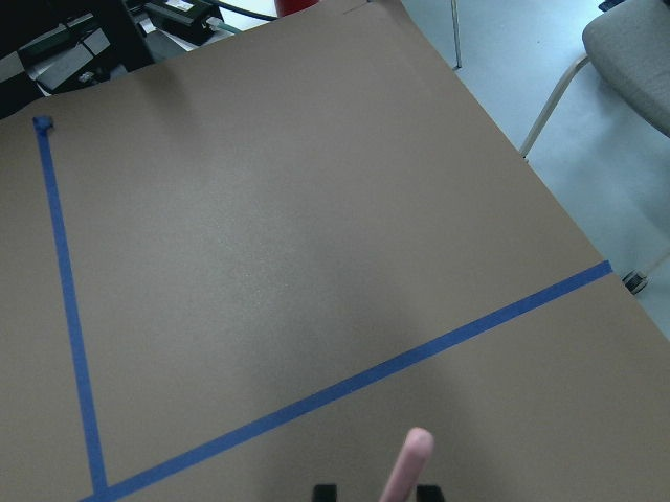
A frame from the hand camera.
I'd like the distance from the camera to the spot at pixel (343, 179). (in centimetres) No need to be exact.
Approximately 43 centimetres.
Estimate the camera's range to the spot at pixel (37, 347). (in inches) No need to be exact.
Approximately 15 inches.
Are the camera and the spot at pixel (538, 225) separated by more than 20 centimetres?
Yes.
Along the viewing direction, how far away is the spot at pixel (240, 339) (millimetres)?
Approximately 369 millimetres.
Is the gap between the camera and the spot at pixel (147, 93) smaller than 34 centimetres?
No.
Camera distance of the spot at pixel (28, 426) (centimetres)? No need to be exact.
Approximately 35 centimetres.
